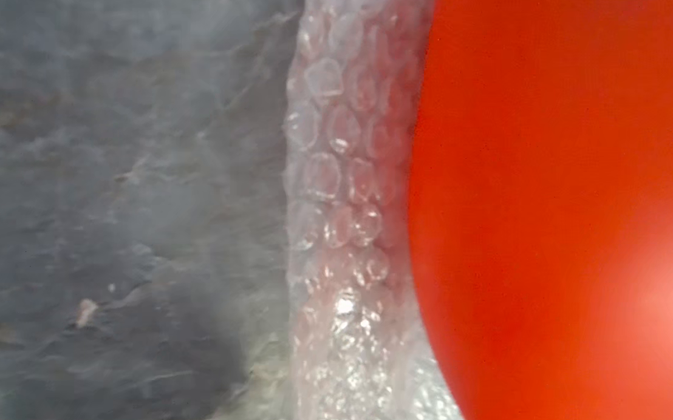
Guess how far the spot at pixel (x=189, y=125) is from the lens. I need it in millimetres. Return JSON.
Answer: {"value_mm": 91}
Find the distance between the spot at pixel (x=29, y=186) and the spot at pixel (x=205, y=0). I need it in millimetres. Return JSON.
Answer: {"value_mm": 52}
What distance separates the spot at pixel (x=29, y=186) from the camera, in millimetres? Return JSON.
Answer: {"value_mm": 76}
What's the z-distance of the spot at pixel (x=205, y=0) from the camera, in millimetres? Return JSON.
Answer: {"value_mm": 91}
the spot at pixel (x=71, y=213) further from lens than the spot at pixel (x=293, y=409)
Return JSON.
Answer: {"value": false}
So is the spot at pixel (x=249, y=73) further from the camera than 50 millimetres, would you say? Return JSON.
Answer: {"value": true}
